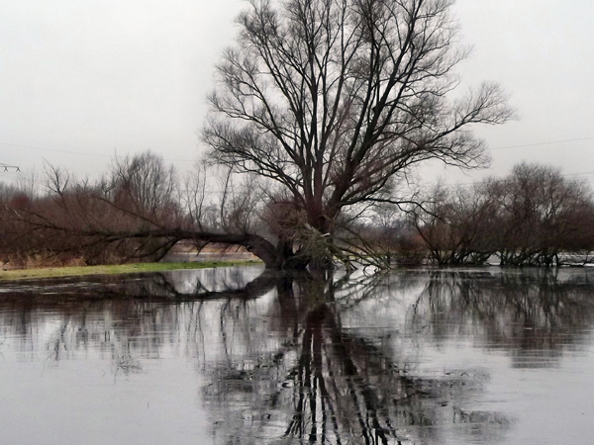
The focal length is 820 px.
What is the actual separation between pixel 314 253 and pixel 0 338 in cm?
2732

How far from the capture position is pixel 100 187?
2200 inches

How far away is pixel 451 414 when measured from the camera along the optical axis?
7.89m

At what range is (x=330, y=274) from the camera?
4021 centimetres

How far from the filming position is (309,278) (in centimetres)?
3651

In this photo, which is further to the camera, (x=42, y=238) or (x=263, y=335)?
(x=42, y=238)

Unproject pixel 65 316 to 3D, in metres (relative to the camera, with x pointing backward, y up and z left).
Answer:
(-17.49, -2.01, 4.91)

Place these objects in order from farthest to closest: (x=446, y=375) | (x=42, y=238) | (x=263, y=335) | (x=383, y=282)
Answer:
(x=42, y=238) → (x=383, y=282) → (x=263, y=335) → (x=446, y=375)

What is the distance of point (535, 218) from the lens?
154 feet

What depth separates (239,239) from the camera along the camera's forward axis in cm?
4395

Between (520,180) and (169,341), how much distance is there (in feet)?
123

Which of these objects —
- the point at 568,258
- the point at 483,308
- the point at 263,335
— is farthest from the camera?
the point at 568,258

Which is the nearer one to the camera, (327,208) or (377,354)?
(377,354)

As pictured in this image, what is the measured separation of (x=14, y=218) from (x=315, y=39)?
694 inches

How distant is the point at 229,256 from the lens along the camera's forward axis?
262 feet

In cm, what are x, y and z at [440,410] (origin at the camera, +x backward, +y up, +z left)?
(-807, -187, -142)

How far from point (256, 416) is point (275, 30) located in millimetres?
36541

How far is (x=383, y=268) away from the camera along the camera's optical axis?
141 ft

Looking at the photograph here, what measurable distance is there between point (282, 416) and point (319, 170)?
35.2m

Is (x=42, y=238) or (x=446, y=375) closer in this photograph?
(x=446, y=375)

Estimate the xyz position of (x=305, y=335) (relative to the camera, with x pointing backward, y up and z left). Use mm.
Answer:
(-14543, -2012, -149)

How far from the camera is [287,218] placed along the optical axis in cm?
4191

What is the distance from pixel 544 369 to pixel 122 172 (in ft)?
200
